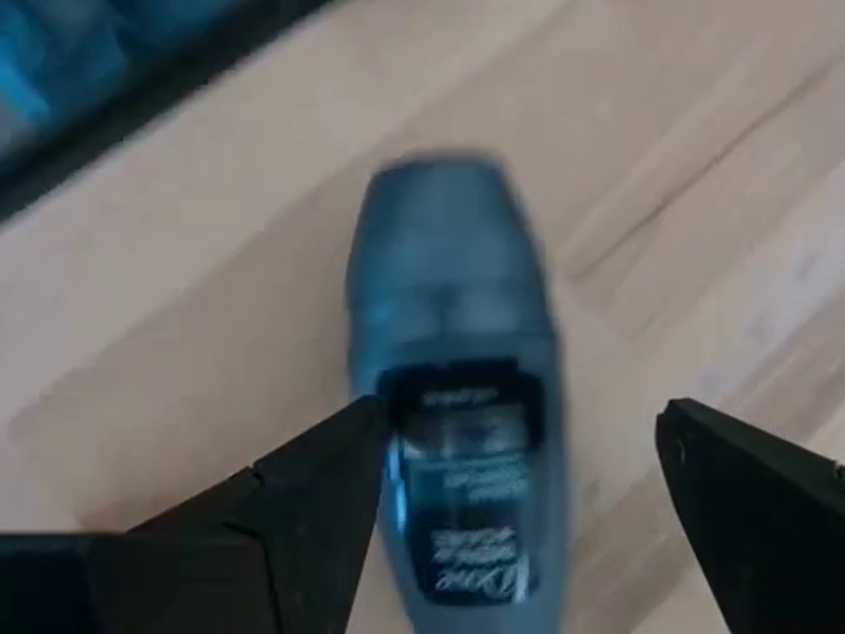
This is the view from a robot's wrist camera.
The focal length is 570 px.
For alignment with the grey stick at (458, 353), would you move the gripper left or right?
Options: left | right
left

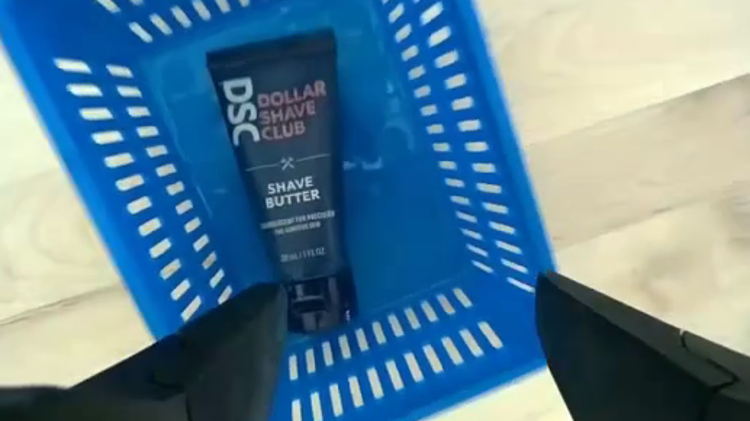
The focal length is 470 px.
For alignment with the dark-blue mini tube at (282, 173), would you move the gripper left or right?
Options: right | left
left

